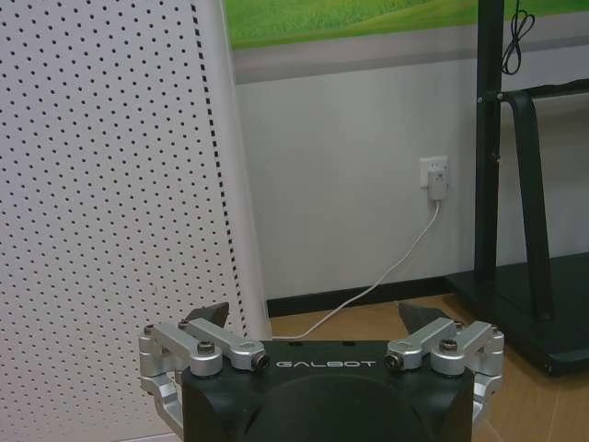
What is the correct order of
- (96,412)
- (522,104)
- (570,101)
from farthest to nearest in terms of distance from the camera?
(570,101)
(522,104)
(96,412)

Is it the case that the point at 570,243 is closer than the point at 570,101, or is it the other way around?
the point at 570,101

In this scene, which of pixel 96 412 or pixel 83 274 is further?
pixel 96 412

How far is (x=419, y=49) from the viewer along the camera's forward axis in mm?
972

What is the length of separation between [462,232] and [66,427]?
3.527 ft

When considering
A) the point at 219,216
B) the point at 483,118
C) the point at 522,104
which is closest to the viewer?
the point at 219,216

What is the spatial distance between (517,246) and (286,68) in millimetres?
889

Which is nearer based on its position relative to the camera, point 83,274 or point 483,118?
point 83,274

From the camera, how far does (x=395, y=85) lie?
3.249ft

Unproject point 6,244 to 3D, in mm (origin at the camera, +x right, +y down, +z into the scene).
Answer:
(-400, 25, 493)

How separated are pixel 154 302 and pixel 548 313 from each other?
827 mm

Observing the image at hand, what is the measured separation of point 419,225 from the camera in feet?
3.60

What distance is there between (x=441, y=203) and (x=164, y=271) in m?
0.85

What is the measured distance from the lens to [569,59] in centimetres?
101.0

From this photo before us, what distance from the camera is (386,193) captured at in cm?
106.5

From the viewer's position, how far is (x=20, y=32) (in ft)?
1.42

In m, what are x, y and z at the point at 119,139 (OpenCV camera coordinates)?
(-0.234, -0.115, 0.472)

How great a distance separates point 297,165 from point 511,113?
0.63 metres

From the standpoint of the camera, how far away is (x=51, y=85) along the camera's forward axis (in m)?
0.45

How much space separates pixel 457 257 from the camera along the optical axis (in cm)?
113.4

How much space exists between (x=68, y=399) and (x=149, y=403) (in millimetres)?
123

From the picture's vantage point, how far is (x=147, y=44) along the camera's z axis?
1.471ft

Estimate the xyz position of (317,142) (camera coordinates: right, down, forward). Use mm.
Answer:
(58, -236, 1013)
